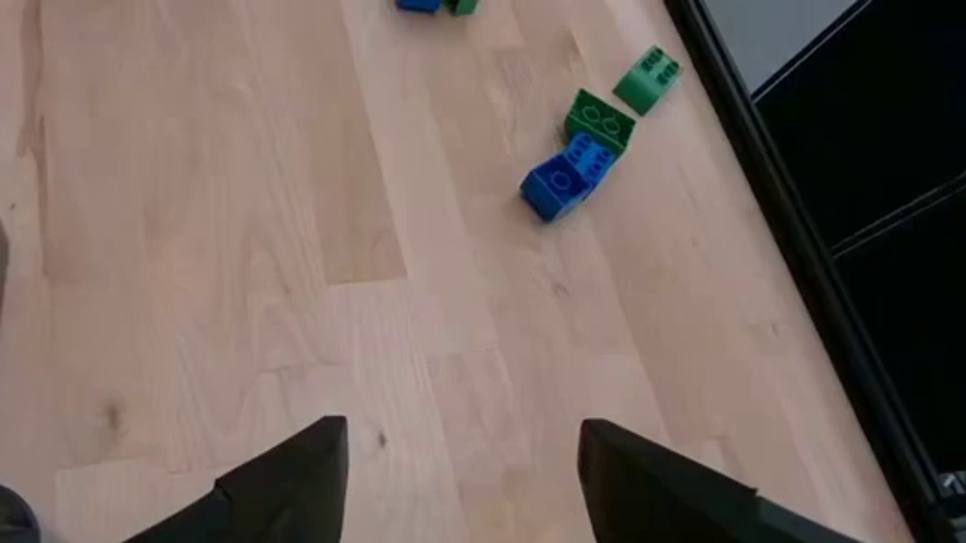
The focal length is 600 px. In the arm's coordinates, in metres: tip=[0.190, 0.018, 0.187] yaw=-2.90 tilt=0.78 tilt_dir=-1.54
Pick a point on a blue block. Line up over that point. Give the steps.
Blue block: at (556, 186)
Where the gripper would land: (353, 532)
Offset right in the picture ≈ 0.120 m
Offset up in the picture ≈ 0.215 m
Picture right, in the arm's axes = (cos(yaw), sin(yaw)) = (cos(-2.90), sin(-2.90)) = (-0.971, -0.239)
Picture up, in the arm's axes = (-sin(yaw), cos(yaw)) = (0.239, -0.971)
Move = offset right × picture right + offset up × picture up = 0.120 × (-0.971, -0.239) + 0.215 × (0.239, -0.971) = (-0.065, -0.237) m
Goal = tip + move = (0.190, 0.018) + (-0.065, -0.237) = (0.125, -0.219) m
Length of the move = √((-0.065)² + (-0.237)²) = 0.246 m
Already lined up (within 0.02 m)? 0.246 ≥ 0.02, so no
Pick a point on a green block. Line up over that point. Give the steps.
Green block: at (593, 118)
Where the gripper would land: (353, 532)
Offset right in the picture ≈ 0.154 m
Offset up in the picture ≈ 0.279 m
Picture right, in the arm's axes = (cos(yaw), sin(yaw)) = (cos(-2.90), sin(-2.90)) = (-0.971, -0.239)
Picture up, in the arm's axes = (-sin(yaw), cos(yaw)) = (0.239, -0.971)
Move = offset right × picture right + offset up × picture up = 0.154 × (-0.971, -0.239) + 0.279 × (0.239, -0.971) = (-0.083, -0.308) m
Goal = tip + move = (0.190, 0.018) + (-0.083, -0.308) = (0.107, -0.290) m
Length of the move = √((-0.083)² + (-0.308)²) = 0.319 m
Already lined up (within 0.02 m)? 0.319 ≥ 0.02, so no
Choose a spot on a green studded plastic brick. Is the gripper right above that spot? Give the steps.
Green studded plastic brick: at (652, 76)
Where the gripper would land: (353, 532)
Offset right in the picture ≈ 0.214 m
Offset up in the picture ≈ 0.339 m
Picture right, in the arm's axes = (cos(yaw), sin(yaw)) = (cos(-2.90), sin(-2.90)) = (-0.971, -0.239)
Picture up, in the arm's axes = (-sin(yaw), cos(yaw)) = (0.239, -0.971)
Move = offset right × picture right + offset up × picture up = 0.214 × (-0.971, -0.239) + 0.339 × (0.239, -0.971) = (-0.127, -0.380) m
Goal = tip + move = (0.190, 0.018) + (-0.127, -0.380) = (0.063, -0.362) m
Length of the move = √((-0.127)² + (-0.380)²) = 0.401 m
Lined up (within 0.02 m)? 0.401 ≥ 0.02, so no
